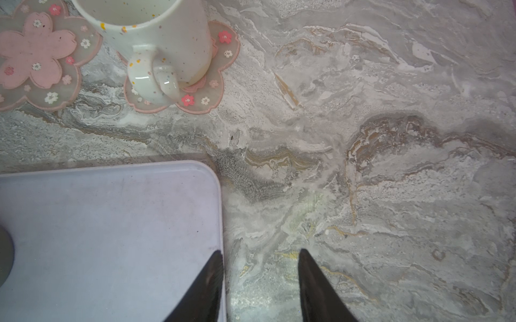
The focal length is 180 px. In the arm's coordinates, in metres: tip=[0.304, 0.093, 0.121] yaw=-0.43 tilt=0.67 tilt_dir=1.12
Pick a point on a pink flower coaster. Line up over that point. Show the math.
Pink flower coaster: pixel (49, 43)
Spot straight below the gripper: (256, 226)
Offset right in the image: about -0.258 m
Offset up in the image: about 0.208 m
Image right, in the arm's axes = (cos(yaw), sin(yaw)) = (cos(-0.43), sin(-0.43)) = (0.909, -0.417)
Image up, in the arm's axes = (-sin(yaw), cos(yaw)) = (0.417, 0.909)
Move = offset right * image right + offset up * image up = -0.258 * (0.909, -0.417) + 0.208 * (0.417, 0.909) = (-0.148, 0.297) m
New position = tip + move = (0.304, 0.093) + (-0.148, 0.297) = (0.156, 0.390) m
Distance to move = sqrt((-0.148)^2 + 0.297^2) = 0.332 m
Already lined up (within 0.02 m)? 0.332 >= 0.02, so no
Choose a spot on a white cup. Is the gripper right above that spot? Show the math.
White cup: pixel (156, 31)
Spot straight below the gripper: (256, 226)
Offset right in the image: about -0.073 m
Offset up in the image: about 0.143 m
Image right, in the arm's axes = (cos(yaw), sin(yaw)) = (cos(-0.43), sin(-0.43)) = (0.909, -0.417)
Image up, in the arm's axes = (-sin(yaw), cos(yaw)) = (0.417, 0.909)
Move = offset right * image right + offset up * image up = -0.073 * (0.909, -0.417) + 0.143 * (0.417, 0.909) = (-0.007, 0.160) m
New position = tip + move = (0.304, 0.093) + (-0.007, 0.160) = (0.297, 0.253) m
Distance to move = sqrt((-0.007)^2 + 0.160^2) = 0.160 m
Lined up (within 0.02 m)? 0.160 >= 0.02, so no
